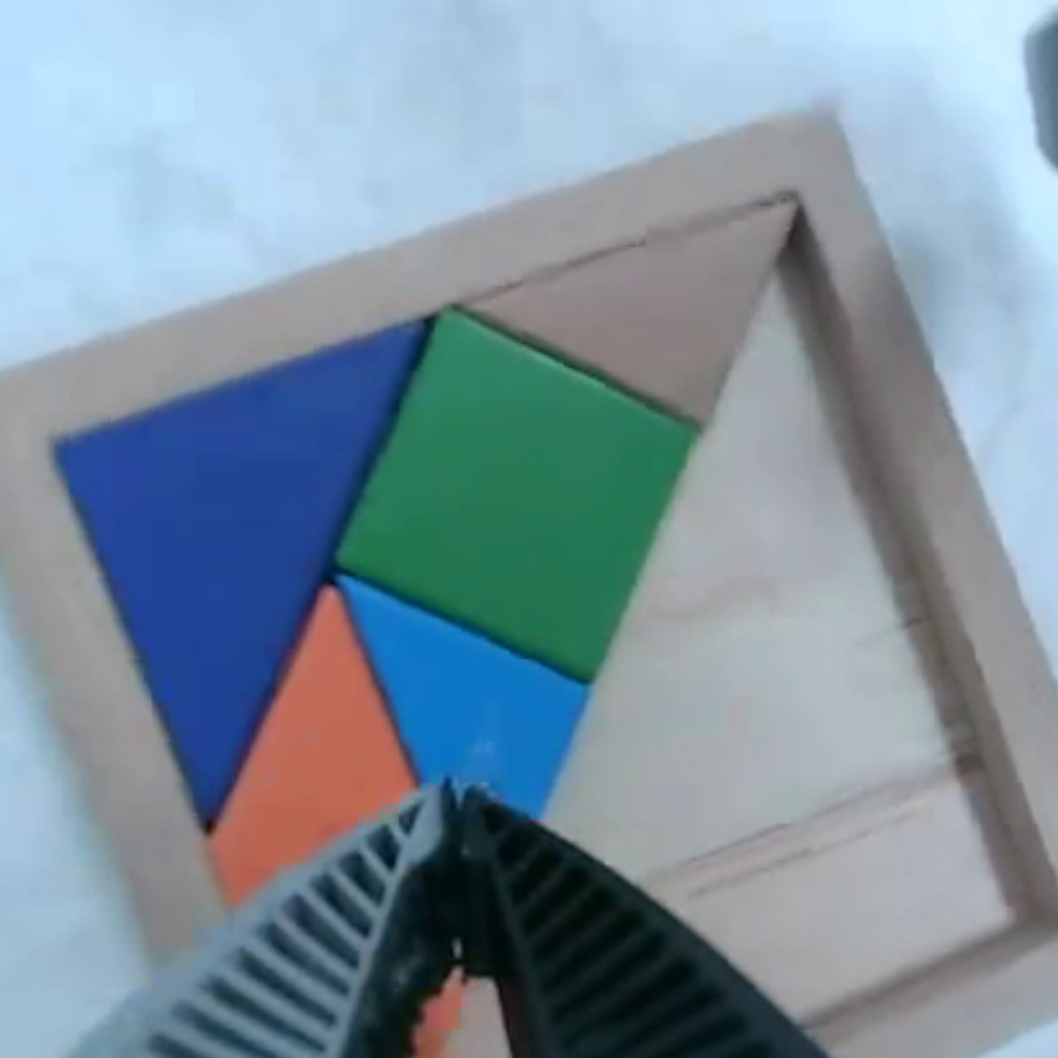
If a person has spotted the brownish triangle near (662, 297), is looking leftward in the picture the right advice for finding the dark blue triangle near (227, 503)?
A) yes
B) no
A)
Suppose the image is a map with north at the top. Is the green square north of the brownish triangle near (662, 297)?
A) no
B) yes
A)
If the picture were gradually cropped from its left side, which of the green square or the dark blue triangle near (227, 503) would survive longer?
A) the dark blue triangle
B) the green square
B)
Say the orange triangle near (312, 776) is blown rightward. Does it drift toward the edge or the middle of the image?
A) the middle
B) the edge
A)
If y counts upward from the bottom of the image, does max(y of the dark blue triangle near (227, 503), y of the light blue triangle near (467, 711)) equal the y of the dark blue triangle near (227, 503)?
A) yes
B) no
A)
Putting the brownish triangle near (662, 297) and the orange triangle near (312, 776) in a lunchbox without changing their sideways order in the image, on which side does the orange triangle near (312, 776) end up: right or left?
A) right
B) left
B)
